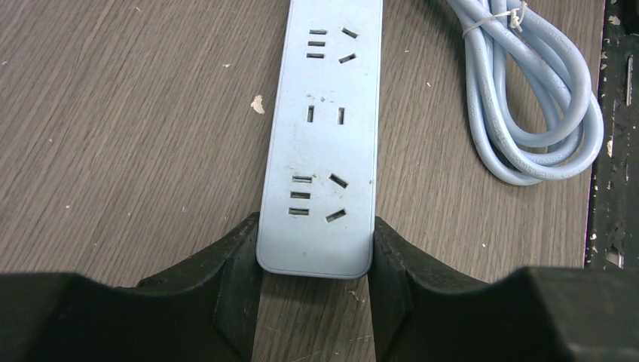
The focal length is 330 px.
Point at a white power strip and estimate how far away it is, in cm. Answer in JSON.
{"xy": [318, 201], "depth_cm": 12.5}
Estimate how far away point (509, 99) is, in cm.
19.1
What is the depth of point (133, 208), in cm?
14.6
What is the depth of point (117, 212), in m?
0.144
